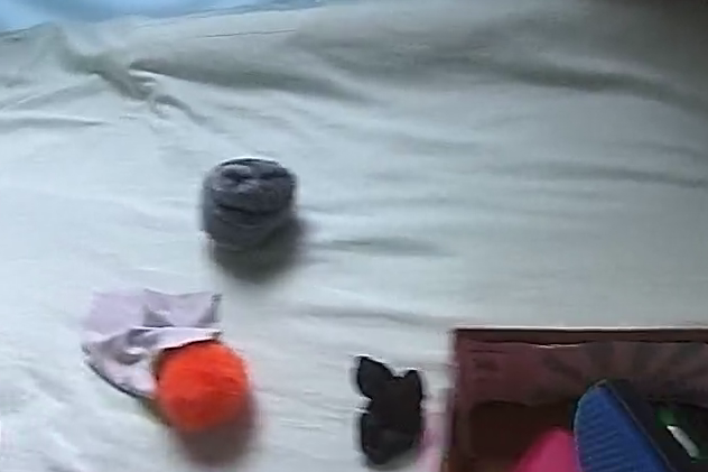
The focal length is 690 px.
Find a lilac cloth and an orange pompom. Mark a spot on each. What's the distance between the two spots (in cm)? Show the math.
Lilac cloth: at (143, 322), depth: about 58.8 cm
Orange pompom: at (204, 382), depth: about 49.1 cm
Difference in the image plane: about 6.8 cm
Depth difference = 58.8 - 49.1 = 9.7 cm
Total distance = sqrt(difference in the image plane^2 + depth difference^2) = sqrt(6.8^2 + 9.7^2) = 11.8 cm
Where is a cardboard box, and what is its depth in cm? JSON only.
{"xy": [659, 346], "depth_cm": 40.4}
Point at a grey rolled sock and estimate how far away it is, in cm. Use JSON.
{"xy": [247, 201], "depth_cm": 59.2}
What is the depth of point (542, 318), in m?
0.529
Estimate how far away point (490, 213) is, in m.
0.610
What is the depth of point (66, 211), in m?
0.700
